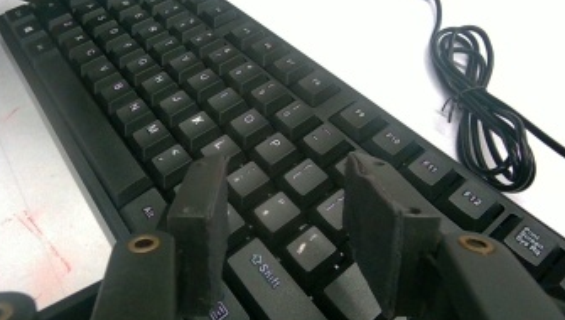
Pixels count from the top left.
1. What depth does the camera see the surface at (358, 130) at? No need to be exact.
Roughly 16 centimetres.
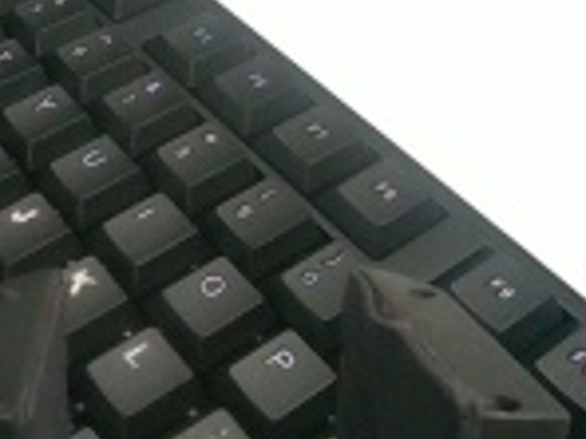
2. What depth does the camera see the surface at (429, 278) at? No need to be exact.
Roughly 16 centimetres.
